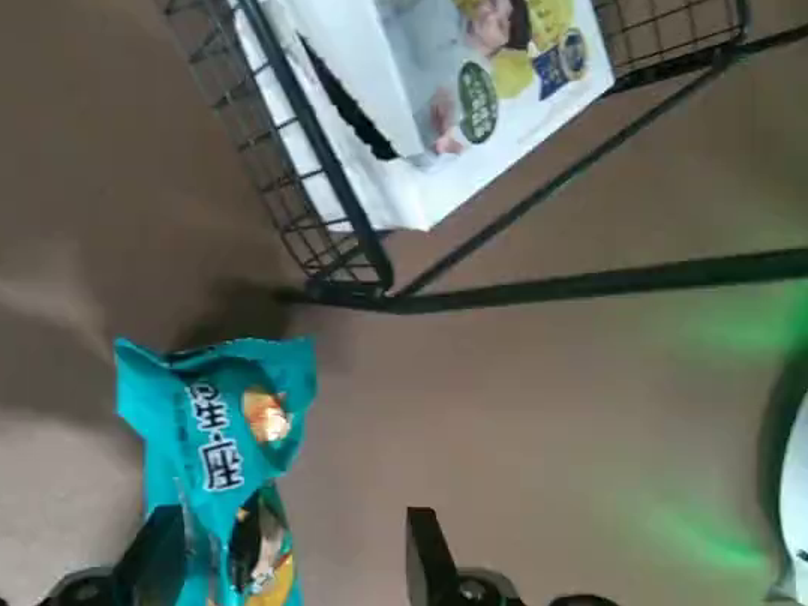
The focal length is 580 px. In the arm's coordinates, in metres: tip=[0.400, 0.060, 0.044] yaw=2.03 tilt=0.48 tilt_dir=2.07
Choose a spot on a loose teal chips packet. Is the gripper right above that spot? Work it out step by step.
Loose teal chips packet: pixel (224, 488)
Where the gripper would land: (251, 482)
Error right in the image ≈ -0.027 m
Error up in the image ≈ 0.022 m
Image right, in the arm's axes = (cos(yaw), sin(yaw)) = (cos(2.03), sin(2.03)) = (-0.443, 0.896)
Image up, in the arm's axes = (-sin(yaw), cos(yaw)) = (-0.896, -0.443)
Move = error right · image right + error up · image up = -0.027 · (-0.443, 0.896) + 0.022 · (-0.896, -0.443) = (-0.008, -0.034) m
Goal = tip + move = (0.400, 0.060) + (-0.008, -0.034) = (0.392, 0.026) m
Distance to move = √((-0.008)² + (-0.034)²) = 0.035 m
Lined up (within 0.02 m)? 0.035 ≥ 0.02, so no
